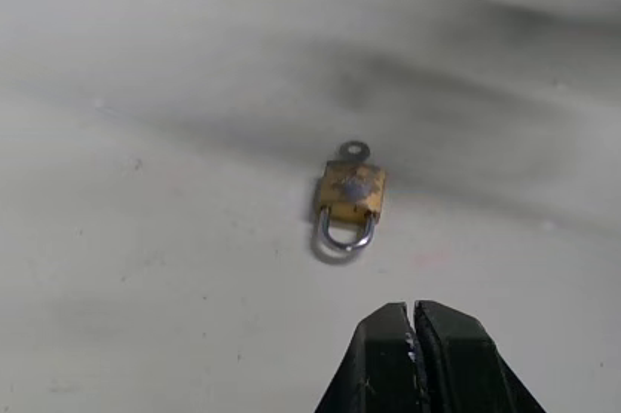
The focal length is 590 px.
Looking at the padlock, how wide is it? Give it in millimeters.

23 millimeters

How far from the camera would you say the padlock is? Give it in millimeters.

209 millimeters

